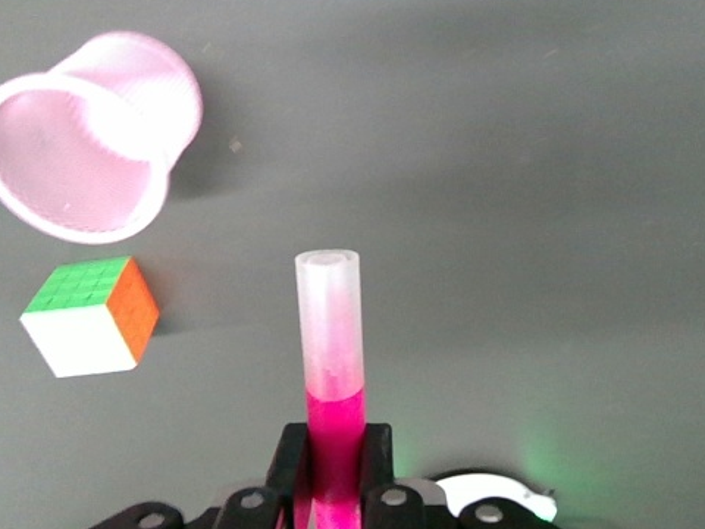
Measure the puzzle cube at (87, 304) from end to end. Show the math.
Real span: about 8.3 cm
Edges: (81, 264), (98, 374)
Span in the image = sqrt((98 - 81)^2 + (374 - 264)^2) = 111 px
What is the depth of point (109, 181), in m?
0.344
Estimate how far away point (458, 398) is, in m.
0.526
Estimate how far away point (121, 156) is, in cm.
37.0
